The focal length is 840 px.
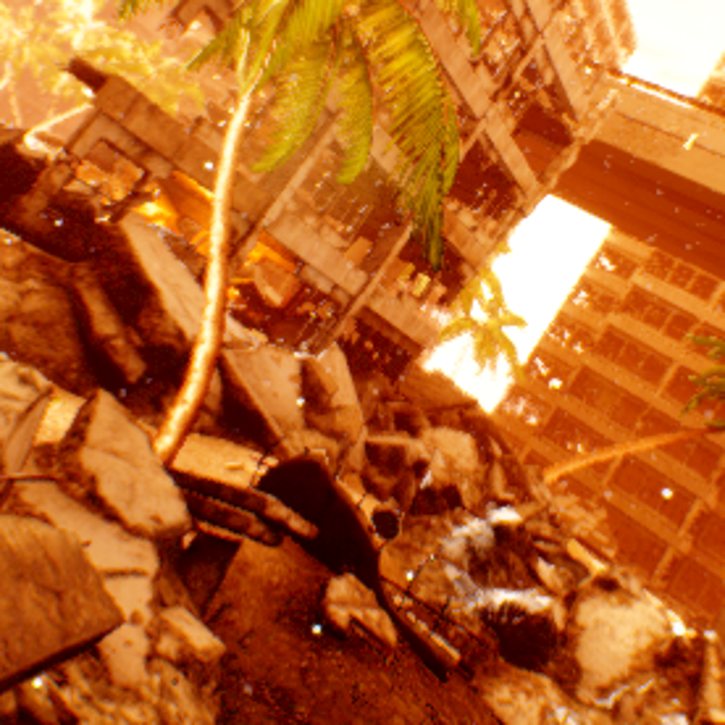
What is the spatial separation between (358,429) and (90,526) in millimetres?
11528

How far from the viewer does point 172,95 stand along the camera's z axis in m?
52.3

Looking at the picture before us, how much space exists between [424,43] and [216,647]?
23.0ft

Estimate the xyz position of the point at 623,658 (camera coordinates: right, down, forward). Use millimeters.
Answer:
(4414, 4748, 14717)

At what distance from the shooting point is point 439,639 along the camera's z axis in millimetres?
12305

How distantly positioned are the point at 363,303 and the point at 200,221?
40.2 ft

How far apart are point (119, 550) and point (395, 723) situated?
4.01 meters

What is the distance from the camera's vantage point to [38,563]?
201 inches

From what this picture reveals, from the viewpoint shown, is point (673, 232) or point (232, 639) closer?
point (232, 639)

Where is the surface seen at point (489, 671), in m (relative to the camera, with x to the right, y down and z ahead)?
(1.95, 4.37, 13.26)

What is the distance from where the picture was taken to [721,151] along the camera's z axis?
33.1m

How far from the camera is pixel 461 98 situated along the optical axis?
71.1 feet

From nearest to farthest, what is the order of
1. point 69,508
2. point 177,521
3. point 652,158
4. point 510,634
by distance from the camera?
point 69,508
point 177,521
point 510,634
point 652,158

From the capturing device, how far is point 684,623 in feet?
136

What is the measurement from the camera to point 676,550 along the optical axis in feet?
158

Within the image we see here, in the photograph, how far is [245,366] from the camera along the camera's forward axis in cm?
1773

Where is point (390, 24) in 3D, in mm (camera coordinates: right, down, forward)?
(330, -4087, 9582)

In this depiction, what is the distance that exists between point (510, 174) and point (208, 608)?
744 inches

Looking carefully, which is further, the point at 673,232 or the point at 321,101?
the point at 673,232

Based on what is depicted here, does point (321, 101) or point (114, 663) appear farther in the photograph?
point (321, 101)

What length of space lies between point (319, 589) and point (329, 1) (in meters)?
7.29

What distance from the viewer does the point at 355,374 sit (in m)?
24.2

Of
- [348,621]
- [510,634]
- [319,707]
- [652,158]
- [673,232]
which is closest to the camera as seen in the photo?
[319,707]
